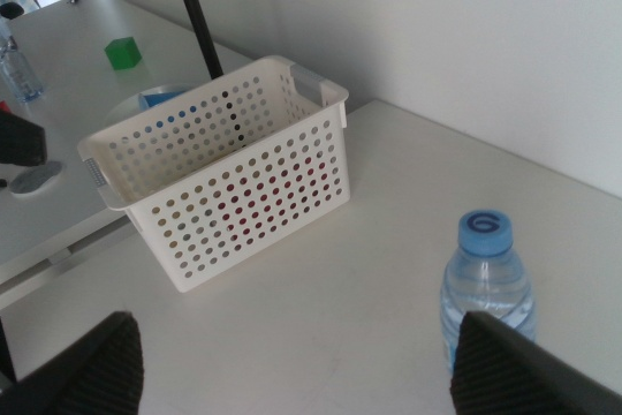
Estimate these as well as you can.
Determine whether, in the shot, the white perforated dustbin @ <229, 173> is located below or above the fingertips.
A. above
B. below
A

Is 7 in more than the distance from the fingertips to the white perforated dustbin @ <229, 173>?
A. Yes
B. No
B

